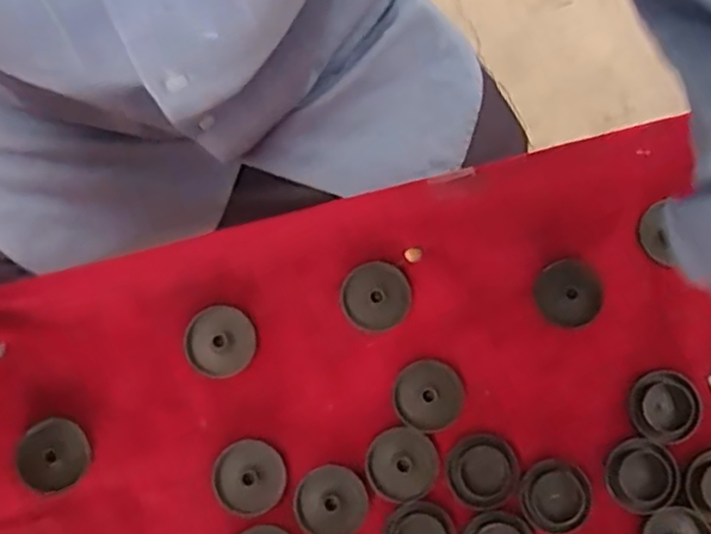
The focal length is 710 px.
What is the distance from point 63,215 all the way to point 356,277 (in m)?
0.281

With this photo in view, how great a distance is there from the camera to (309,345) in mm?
341

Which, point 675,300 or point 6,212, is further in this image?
point 6,212

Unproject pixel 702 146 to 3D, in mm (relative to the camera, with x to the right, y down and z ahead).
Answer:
(114, -40, 235)

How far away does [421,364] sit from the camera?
34.1 centimetres

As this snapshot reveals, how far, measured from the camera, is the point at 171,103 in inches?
14.77

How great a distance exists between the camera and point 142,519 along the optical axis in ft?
1.078

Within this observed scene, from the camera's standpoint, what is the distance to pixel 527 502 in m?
0.329

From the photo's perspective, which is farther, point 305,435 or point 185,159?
point 185,159

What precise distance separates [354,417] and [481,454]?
62mm

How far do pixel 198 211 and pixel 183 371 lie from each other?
0.202 meters

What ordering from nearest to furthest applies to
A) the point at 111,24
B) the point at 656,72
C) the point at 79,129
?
the point at 111,24, the point at 79,129, the point at 656,72

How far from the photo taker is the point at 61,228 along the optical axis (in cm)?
52.3

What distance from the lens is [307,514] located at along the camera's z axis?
1.070ft

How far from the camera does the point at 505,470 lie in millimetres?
332

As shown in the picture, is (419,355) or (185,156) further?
(185,156)

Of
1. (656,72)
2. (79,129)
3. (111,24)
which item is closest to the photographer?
(111,24)

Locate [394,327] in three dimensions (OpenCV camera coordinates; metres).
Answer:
(0.019, 0.029, 0.346)

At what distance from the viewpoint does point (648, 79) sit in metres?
1.147

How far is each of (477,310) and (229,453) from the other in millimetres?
136

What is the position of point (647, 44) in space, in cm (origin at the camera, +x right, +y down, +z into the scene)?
(46.8, -35.7, 114.6)

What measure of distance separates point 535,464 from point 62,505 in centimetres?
22.0
